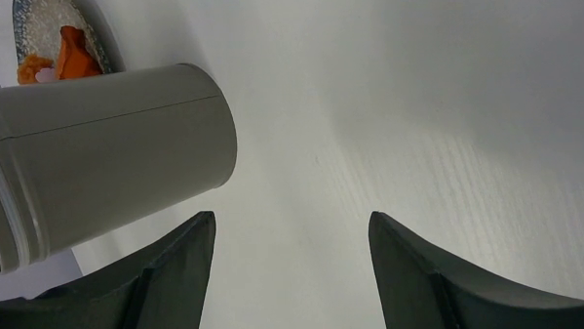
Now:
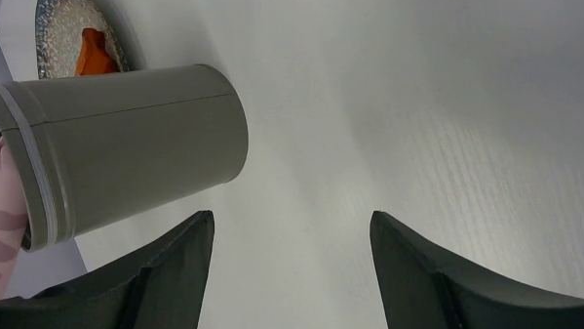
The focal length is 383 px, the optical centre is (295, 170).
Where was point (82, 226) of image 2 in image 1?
[60, 245]
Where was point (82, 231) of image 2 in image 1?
[60, 249]
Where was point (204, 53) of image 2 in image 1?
[187, 52]
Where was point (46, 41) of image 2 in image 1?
[25, 38]
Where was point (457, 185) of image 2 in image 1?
[457, 195]
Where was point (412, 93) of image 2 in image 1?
[408, 96]
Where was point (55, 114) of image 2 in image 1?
[22, 127]
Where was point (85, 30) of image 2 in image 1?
[63, 29]
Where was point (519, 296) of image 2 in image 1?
on the gripper
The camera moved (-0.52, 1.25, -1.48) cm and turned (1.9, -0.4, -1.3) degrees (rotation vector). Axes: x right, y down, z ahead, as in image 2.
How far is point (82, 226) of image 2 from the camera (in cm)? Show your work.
Same point in image 1: (60, 245)
Lens distortion: small
Without the rotation = (60, 245) rotated by (-1.9, 0.4, 1.3) degrees = (60, 253)
Shift in y = 253 - 226 = 27 px
Pixels from centre = 253 - 170 = 83 px
Depth = (focal length * move down - pixels from centre * move ahead) / shift = (383 * 1.25 - 83 * (-1.48)) / 27 = (478.75 - (-122.84)) / 27 = 601.59 / 27 = 22.3 cm
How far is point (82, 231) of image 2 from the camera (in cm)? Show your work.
Same point in image 1: (60, 249)
Lens distortion: small
Without the rotation = (60, 249) rotated by (-1.9, 0.4, 1.3) degrees = (60, 257)
Shift in y = 257 - 231 = 26 px
Pixels from centre = 257 - 170 = 87 px
Depth = (focal length * move down - pixels from centre * move ahead) / shift = (383 * 1.25 - 87 * (-1.48)) / 26 = (478.75 - (-128.76)) / 26 = 607.51 / 26 = 23.4 cm
